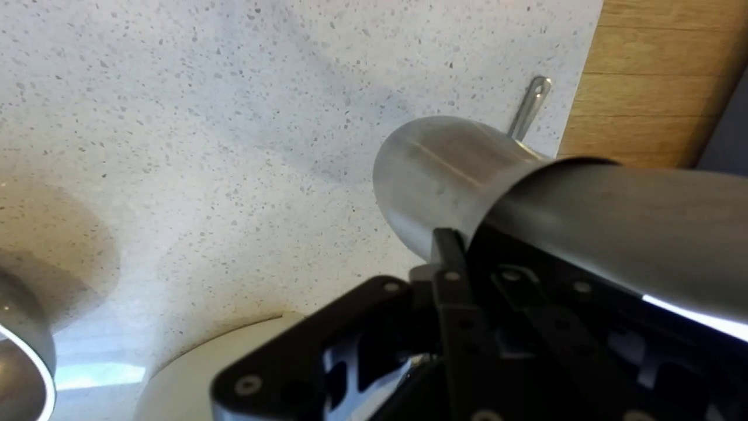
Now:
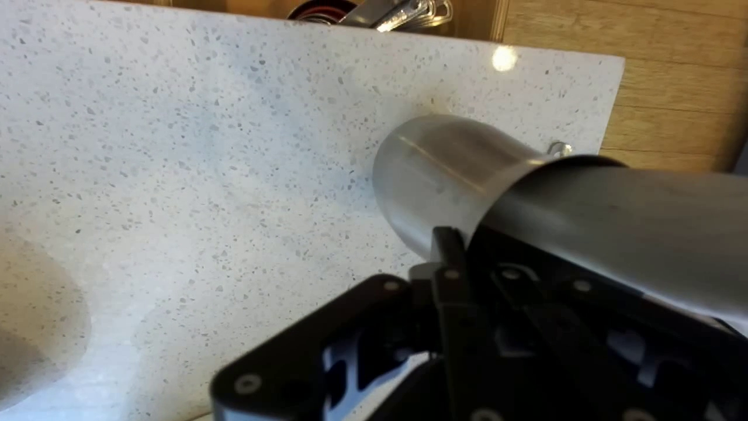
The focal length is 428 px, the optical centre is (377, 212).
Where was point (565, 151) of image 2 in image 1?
[546, 84]
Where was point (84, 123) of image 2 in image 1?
[99, 76]
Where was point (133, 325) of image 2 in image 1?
[161, 257]
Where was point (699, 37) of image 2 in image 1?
out of view
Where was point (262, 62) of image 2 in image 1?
[257, 10]
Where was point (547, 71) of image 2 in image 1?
[528, 8]
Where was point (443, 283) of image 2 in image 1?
on the gripper
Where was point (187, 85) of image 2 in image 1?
[190, 36]
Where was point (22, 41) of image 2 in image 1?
[34, 0]
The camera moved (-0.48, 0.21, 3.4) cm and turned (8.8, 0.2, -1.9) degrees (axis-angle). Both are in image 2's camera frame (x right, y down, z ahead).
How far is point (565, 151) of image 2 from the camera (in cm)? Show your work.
Same point in image 1: (546, 84)
Lens distortion: small
With the camera's turn undone = (546, 84) rotated by (-8.8, -0.2, 1.9) degrees = (542, 158)
Parallax in x = 542 − 565 = -23 px
Pixels from centre = 542 − 377 = 165 px
Depth = (focal length × move right − pixels from centre × move ahead) ÷ parallax = (428 × (-0.48) − 165 × 3.4) ÷ (-23) = (-205.44 − 561) ÷ (-23) = -766.44 ÷ (-23) = 33.3 cm
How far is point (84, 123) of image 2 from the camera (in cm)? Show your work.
Same point in image 1: (99, 76)
Lens distortion: small
With the camera's turn undone = (99, 76) rotated by (-8.8, -0.2, 1.9) degrees = (111, 137)
Parallax in x = 111 − 84 = 27 px
Pixels from centre = 111 − 377 = -266 px
Depth = (focal length × move right − pixels from centre × move ahead) ÷ parallax = (428 × (-0.48) − (-266) × 3.4) ÷ 27 = (-205.44 − (-904.4)) ÷ 27 = 698.96 ÷ 27 = 25.9 cm
